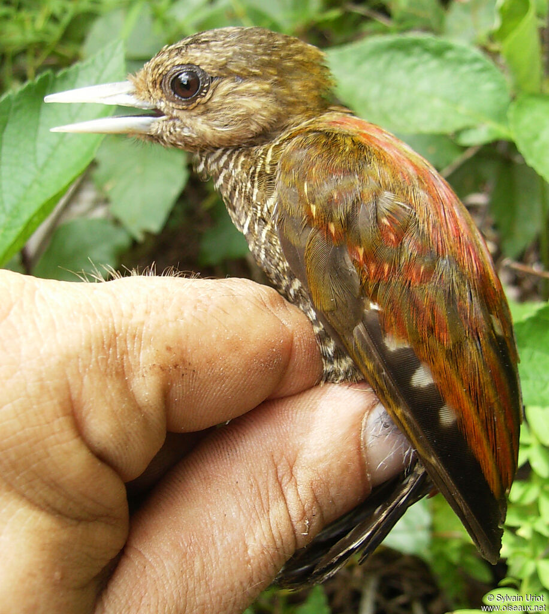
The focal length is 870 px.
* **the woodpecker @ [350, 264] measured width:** 0.044 m
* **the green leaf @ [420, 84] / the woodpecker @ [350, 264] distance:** 0.085 m
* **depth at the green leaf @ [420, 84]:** 0.253 m
